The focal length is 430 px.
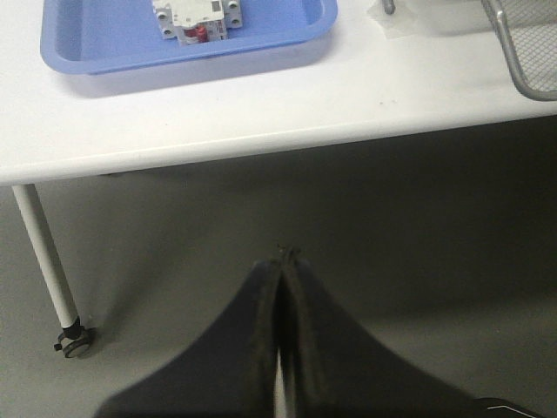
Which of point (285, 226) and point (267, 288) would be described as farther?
point (285, 226)

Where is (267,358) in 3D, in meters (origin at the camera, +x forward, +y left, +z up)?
(0.082, 0.002, -0.032)

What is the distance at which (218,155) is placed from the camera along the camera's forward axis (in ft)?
1.211

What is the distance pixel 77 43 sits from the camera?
0.400m

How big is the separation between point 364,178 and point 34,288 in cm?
93.6

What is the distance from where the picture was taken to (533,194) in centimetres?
113.1

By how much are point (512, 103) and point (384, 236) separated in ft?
2.569

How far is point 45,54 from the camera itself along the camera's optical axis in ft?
1.213

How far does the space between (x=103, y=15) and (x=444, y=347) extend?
3.145 feet

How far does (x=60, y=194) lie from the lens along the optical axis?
1.255 metres

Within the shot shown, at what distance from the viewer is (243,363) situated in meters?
0.070

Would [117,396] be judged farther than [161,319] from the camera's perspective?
No

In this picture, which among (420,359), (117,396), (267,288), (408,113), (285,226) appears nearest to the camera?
(117,396)

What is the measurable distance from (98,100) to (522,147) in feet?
3.801

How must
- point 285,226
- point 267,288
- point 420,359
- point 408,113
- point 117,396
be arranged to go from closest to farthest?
1. point 117,396
2. point 267,288
3. point 408,113
4. point 420,359
5. point 285,226

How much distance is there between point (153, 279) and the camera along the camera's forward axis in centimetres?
113.4

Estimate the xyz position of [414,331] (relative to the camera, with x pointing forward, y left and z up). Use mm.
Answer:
(1017, -321, -336)

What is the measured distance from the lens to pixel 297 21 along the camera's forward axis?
418 millimetres

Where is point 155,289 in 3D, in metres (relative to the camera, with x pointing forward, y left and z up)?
(1.123, 0.325, -0.262)

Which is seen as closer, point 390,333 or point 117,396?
point 117,396

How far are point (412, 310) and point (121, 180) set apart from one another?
0.877 metres

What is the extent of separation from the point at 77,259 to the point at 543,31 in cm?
116.1

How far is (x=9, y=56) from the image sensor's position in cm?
41.0
